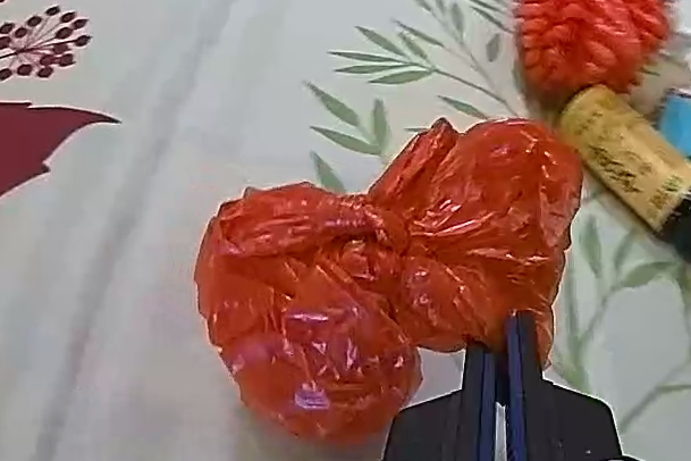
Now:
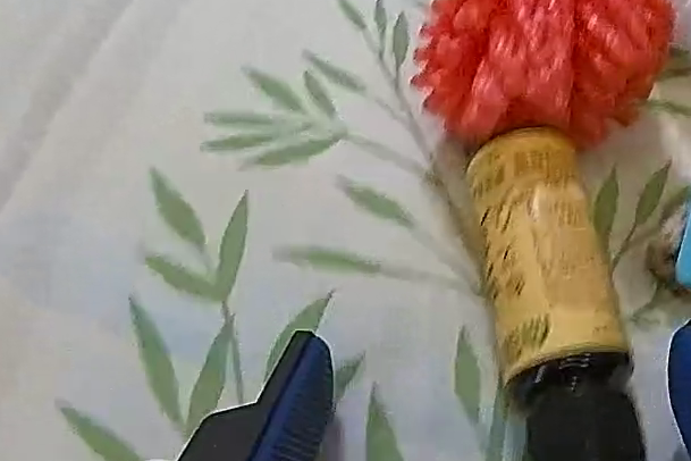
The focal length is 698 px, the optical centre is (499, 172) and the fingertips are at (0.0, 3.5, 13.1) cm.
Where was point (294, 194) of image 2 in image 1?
[411, 101]
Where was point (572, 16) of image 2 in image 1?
[624, 17]
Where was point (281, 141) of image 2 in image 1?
[393, 70]
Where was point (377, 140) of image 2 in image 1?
[457, 74]
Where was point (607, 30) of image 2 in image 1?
[641, 26]
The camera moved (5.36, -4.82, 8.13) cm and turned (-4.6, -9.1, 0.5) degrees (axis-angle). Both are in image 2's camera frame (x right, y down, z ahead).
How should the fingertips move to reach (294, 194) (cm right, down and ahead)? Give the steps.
Same point in image 1: (411, 101)
Lens distortion: small
With the camera's turn undone = (411, 101) rotated by (4.6, 9.1, -0.5) degrees = (521, 45)
Parallax in x = 521 - 294 = 227 px
Pixels from centre = 521 - 499 = 22 px
Depth = (focal length · move right - pixels from centre · move ahead) / parallax = (698 · 5.36 - 22 · 8.13) / 227 = (3741.28 - 178.86) / 227 = 3562.42 / 227 = 15.7 cm
Right of the camera ≈ -4.8 cm
Down from the camera ≈ 0.5 cm
From the fingertips = (right, down, depth) - fingertips = (-4.8, 0.5, 15.7) - (0.0, 3.5, 13.1) = (-4.8, -3.0, 2.6) cm
Would the fingertips close on that exact spot? no
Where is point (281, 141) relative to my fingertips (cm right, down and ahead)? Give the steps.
Same point in image 1: (393, 70)
Lens distortion: small
With the camera's turn undone = (393, 70) rotated by (4.6, 9.1, -0.5) degrees = (503, 14)
Parallax in x = 503 - 281 = 222 px
Pixels from centre = 503 - 499 = 4 px
Depth = (focal length · move right - pixels from centre · move ahead) / parallax = (698 · 5.36 - 4 · 8.13) / 222 = (3741.28 - 32.52) / 222 = 3708.76 / 222 = 16.7 cm
Right of the camera ≈ -5.4 cm
Down from the camera ≈ -0.8 cm
From the fingertips = (right, down, depth) - fingertips = (-5.4, -0.8, 16.7) - (0.0, 3.5, 13.1) = (-5.4, -4.3, 3.6) cm
Would the fingertips close on that exact spot? no
